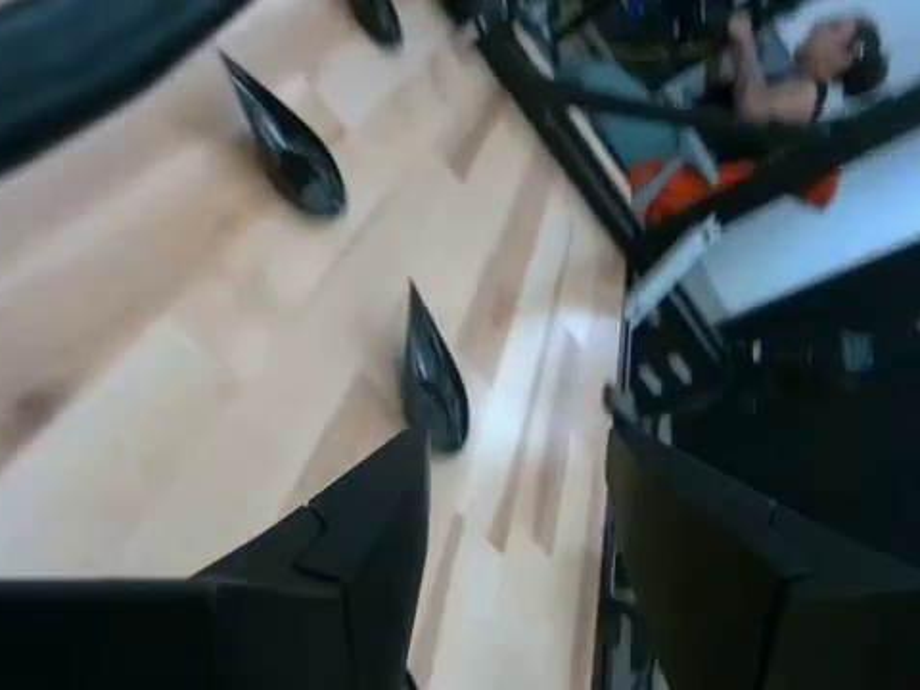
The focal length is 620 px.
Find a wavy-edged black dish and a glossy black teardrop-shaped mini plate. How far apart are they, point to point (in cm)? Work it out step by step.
Wavy-edged black dish: at (434, 401), depth ≈ 35.2 cm
Glossy black teardrop-shaped mini plate: at (294, 154), depth ≈ 33.7 cm
Gap in the image plane ≈ 15.5 cm
Depth gap = 35.2 - 33.7 = 1.5 cm
Total distance = √(gap in the image plane² + depth gap²) = √(15.5² + 1.5²) = 15.6 cm
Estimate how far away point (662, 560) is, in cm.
8.4
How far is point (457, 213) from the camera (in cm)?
47.9
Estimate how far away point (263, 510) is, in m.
0.26
